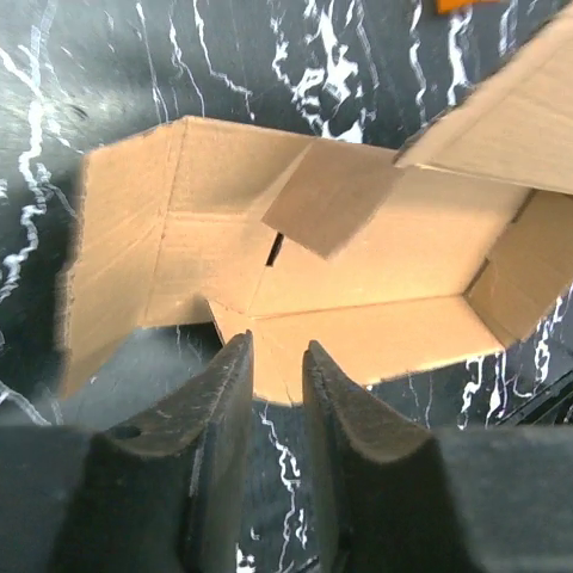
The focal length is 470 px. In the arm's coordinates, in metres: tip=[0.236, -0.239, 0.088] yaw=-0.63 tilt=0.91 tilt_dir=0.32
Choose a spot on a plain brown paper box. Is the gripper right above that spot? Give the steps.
Plain brown paper box: pixel (424, 259)
Going straight down, the gripper lands at: (189, 313)
Offset right in the picture: about 0.141 m
Offset up in the picture: about 0.016 m
Picture right, in the arm's axes = (cos(yaw), sin(yaw)) = (cos(-0.63), sin(-0.63)) = (0.808, -0.589)
Picture up, in the arm's axes = (-sin(yaw), cos(yaw)) = (0.589, 0.808)
Move = offset right * picture right + offset up * picture up = 0.141 * (0.808, -0.589) + 0.016 * (0.589, 0.808) = (0.123, -0.070) m
Target = tip + move = (0.236, -0.239) + (0.123, -0.070) = (0.359, -0.309) m
Distance to move = sqrt(0.123^2 + (-0.070)^2) = 0.142 m
Lined up (within 0.02 m)? 0.142 >= 0.02, so no
